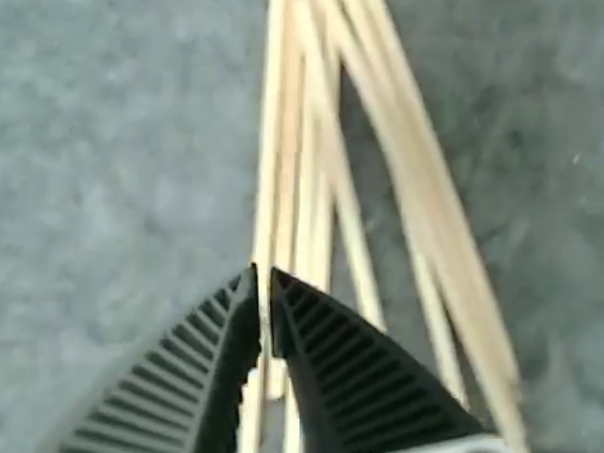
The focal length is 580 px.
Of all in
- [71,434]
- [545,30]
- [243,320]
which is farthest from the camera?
[545,30]

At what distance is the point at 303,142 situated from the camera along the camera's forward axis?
0.174 m

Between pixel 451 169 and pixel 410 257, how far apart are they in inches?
1.16

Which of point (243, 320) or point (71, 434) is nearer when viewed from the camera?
point (71, 434)

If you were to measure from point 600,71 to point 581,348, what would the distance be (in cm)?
8.5

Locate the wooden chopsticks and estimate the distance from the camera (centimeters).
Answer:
(300,49), 17.0 centimeters

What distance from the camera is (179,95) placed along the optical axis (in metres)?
0.175

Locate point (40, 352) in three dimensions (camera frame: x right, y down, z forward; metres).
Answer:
(-0.083, 0.040, 0.185)

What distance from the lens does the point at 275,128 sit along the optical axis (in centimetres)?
17.4

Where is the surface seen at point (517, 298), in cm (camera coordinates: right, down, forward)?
(6.7, 2.2, 17.8)

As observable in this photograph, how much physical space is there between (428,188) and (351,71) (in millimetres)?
42

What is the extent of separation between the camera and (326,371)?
9.8 cm

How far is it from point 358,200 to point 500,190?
43mm

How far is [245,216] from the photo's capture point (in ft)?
0.580

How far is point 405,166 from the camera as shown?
17.2 cm

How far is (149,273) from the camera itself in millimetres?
182

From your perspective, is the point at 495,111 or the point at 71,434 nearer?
the point at 71,434

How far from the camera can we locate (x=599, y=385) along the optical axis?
0.595ft
